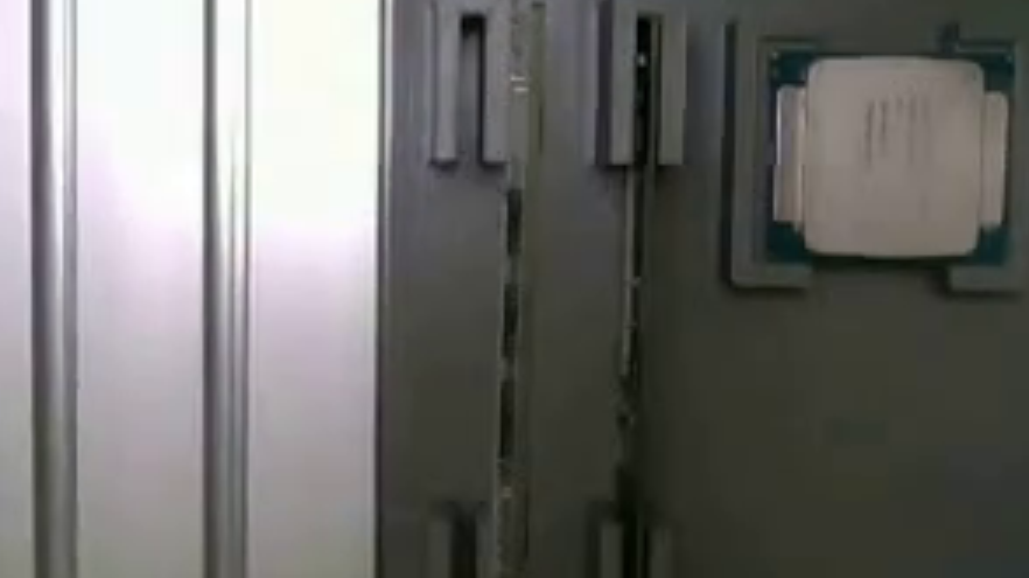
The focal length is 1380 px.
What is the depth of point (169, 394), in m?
0.32
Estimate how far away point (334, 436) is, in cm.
31.4
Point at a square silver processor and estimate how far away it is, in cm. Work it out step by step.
Location: (887, 138)
Endpoints: (775, 157), (1006, 157)
Size in the image = 1006 − 775 = 231 px
Real size ≈ 4.9 cm
Depth = focal length × real size ÷ size in the image = 1380 × 4.9 ÷ 231 = 29.3 cm
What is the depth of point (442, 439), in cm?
30.6
